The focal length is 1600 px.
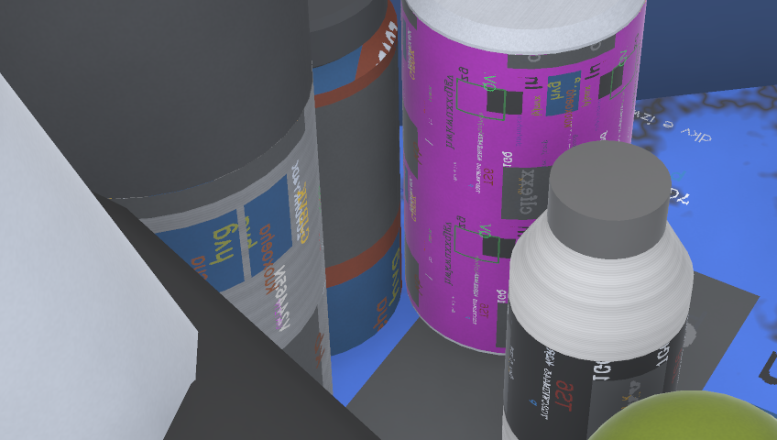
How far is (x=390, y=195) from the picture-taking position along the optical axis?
0.461 metres

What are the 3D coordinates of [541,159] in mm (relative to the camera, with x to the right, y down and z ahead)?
(41, -16, 431)

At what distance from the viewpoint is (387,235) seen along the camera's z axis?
468 mm

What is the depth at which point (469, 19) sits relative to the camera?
410mm

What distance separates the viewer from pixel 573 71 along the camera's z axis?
412 mm

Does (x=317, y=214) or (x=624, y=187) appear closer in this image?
(x=317, y=214)

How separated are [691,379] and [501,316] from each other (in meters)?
0.061

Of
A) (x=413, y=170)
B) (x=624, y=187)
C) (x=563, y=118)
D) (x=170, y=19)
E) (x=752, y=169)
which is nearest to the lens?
(x=170, y=19)

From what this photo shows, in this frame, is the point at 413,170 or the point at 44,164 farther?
the point at 413,170

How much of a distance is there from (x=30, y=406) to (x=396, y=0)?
335 mm

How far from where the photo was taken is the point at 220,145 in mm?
319

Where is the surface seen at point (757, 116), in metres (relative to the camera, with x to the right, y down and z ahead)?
(0.131, -0.037, 0.570)

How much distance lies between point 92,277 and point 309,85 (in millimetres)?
127

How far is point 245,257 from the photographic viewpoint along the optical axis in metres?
0.342

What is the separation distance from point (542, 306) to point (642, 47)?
18.5 centimetres

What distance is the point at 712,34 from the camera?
1.847ft

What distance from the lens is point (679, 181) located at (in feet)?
1.791
